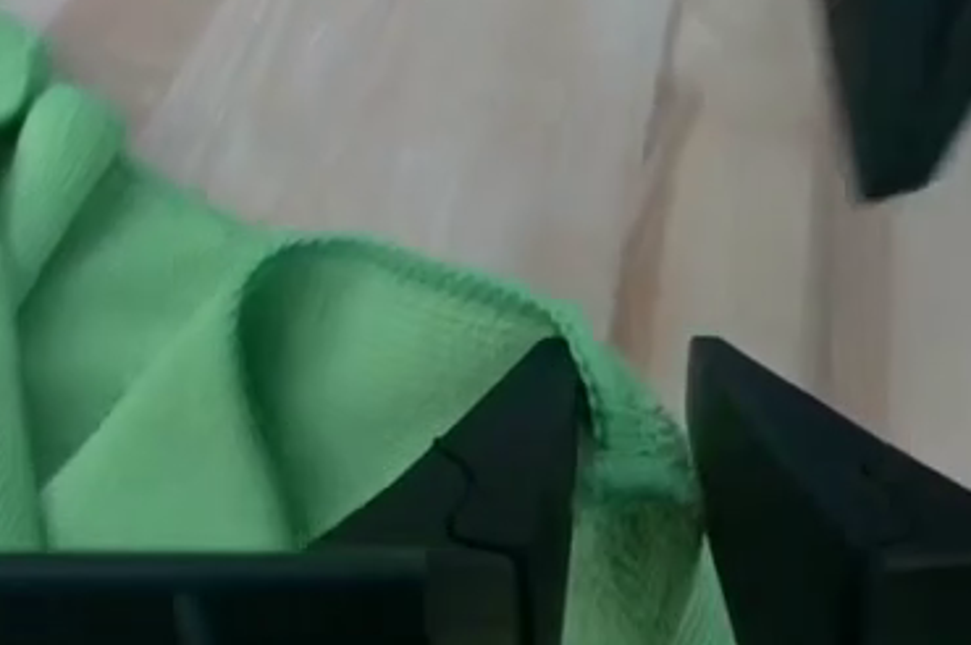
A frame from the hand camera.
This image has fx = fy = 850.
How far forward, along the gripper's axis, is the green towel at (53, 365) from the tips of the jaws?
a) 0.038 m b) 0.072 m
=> b
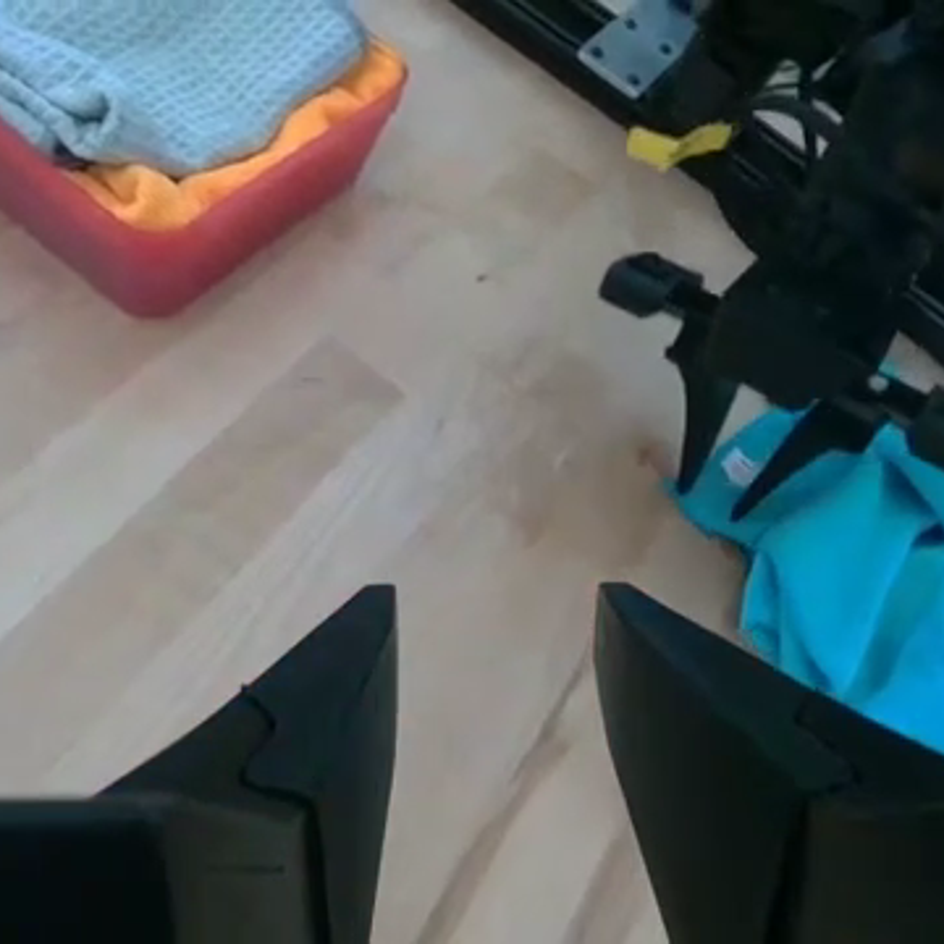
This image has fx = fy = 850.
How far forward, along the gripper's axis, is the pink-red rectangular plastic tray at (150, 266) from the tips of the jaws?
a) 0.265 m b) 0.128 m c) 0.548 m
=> a
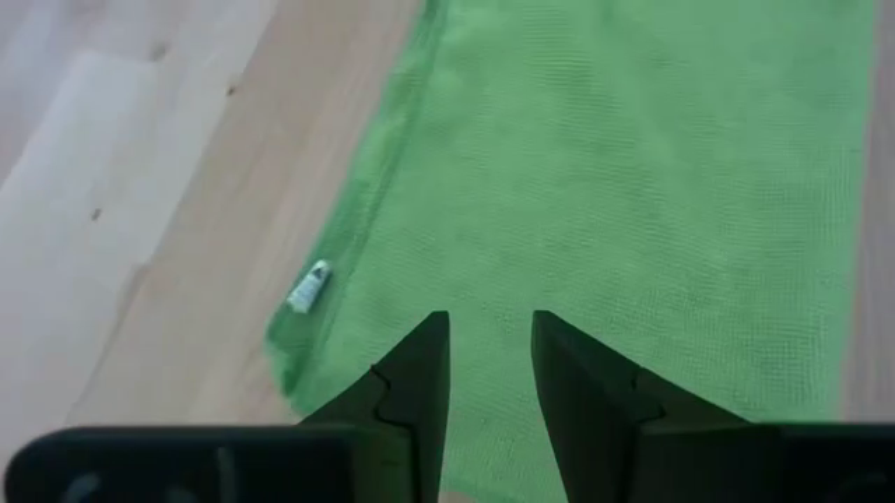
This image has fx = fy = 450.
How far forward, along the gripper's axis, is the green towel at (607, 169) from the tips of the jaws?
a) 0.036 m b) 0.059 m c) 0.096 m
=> c
